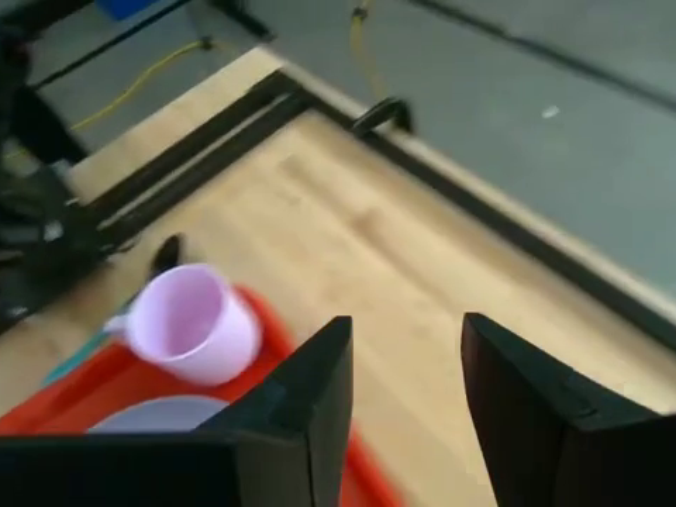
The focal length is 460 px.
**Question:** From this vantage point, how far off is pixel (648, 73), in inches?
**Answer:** 68.1 inches

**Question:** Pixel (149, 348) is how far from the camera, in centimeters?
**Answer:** 38.5 centimeters

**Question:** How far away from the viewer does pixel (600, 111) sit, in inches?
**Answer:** 65.7 inches

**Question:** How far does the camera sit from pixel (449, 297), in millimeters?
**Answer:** 439 millimeters

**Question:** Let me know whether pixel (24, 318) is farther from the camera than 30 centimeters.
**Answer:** yep

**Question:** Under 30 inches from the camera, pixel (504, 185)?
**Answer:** nope

